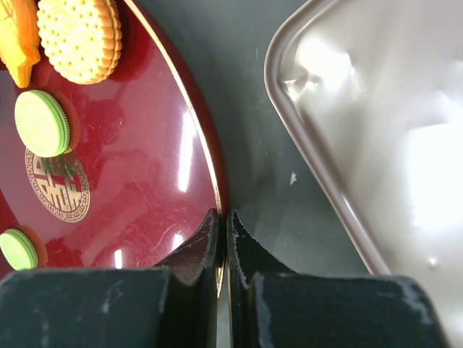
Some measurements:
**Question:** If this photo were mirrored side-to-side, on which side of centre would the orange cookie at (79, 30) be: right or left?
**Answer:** right

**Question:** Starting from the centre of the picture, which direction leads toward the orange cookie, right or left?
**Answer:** left

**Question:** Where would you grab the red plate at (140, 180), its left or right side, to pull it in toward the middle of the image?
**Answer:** right

